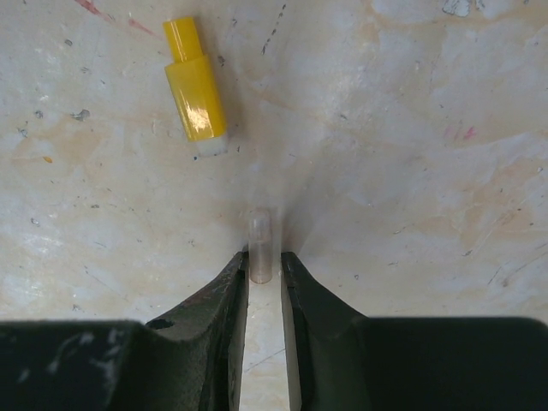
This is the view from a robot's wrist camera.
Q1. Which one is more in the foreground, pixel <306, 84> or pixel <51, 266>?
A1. pixel <306, 84>

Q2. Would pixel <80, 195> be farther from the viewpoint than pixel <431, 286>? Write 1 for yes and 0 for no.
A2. 0

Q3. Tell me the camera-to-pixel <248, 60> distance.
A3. roughly 10.8 cm

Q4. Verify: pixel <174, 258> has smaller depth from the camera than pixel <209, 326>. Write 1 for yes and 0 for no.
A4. 0

